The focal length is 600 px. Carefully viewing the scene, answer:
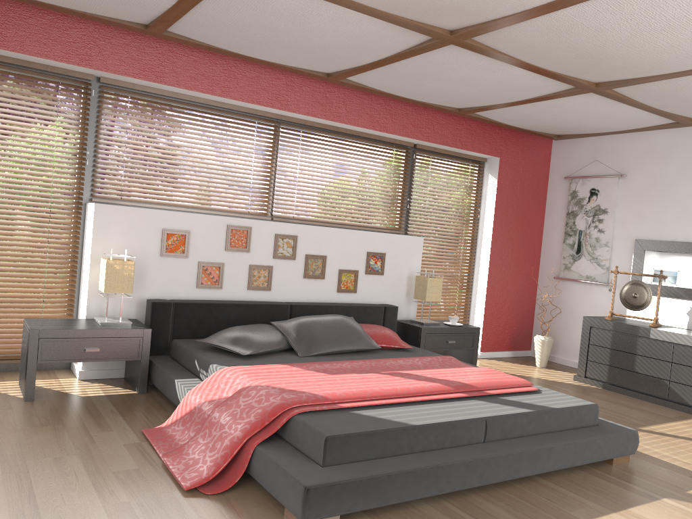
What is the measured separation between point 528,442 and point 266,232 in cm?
258

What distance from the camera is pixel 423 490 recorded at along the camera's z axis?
254 centimetres

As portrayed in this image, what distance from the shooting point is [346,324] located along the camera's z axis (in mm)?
4345

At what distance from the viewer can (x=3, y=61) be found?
3.91m

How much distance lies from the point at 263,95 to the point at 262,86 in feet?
0.22

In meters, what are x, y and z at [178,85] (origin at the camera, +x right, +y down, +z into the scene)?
(-1.23, -1.27, 4.37)

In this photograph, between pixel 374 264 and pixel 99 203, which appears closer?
pixel 99 203

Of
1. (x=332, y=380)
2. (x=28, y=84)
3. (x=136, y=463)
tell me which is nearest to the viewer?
(x=136, y=463)

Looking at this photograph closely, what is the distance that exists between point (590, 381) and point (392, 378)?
287 cm

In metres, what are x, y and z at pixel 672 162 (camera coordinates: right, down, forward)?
(3.00, -0.89, 5.51)

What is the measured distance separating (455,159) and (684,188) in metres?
2.10

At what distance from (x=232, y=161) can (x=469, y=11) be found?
238cm

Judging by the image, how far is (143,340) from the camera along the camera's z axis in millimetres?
3844

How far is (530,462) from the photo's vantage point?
9.51ft

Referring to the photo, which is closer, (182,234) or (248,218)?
(182,234)

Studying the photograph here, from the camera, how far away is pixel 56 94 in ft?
13.4

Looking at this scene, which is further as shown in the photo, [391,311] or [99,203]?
[391,311]

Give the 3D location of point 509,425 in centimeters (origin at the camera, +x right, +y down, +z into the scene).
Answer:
(83, 84, 303)

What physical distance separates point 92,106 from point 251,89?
117 centimetres

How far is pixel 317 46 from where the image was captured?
3.83 metres

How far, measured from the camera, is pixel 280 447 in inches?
103

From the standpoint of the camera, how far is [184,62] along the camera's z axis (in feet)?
14.4

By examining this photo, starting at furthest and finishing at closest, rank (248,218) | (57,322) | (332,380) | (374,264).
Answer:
(374,264) > (248,218) > (57,322) > (332,380)
